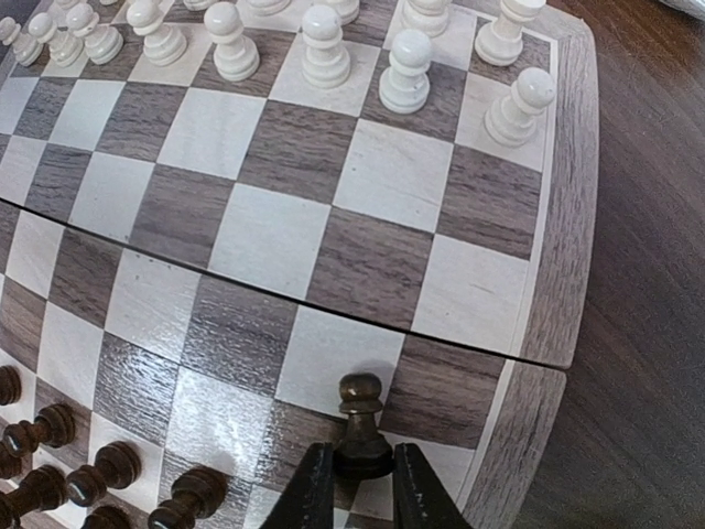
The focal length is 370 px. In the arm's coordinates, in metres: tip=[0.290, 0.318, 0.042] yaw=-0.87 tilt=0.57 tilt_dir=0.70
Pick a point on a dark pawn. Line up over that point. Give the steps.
Dark pawn: pixel (364, 456)
Going straight down, the gripper lands at: (364, 461)
Error right in the picture ~ 0.000 m
Error up in the picture ~ 0.004 m
Picture right, in the arm's axes = (cos(yaw), sin(yaw)) = (cos(-0.87), sin(-0.87)) = (0.645, -0.764)
Picture up, in the arm's axes = (-sin(yaw), cos(yaw)) = (0.764, 0.645)
Move = error right * picture right + error up * picture up = 0.000 * (0.645, -0.764) + 0.004 * (0.764, 0.645) = (0.003, 0.003) m
Goal = tip + move = (0.290, 0.318) + (0.003, 0.003) = (0.293, 0.321) m
Distance to move = sqrt(0.003**2 + 0.003**2) = 0.004 m
Lined up before moving (within 0.02 m)? 0.004 < 0.02, so yes
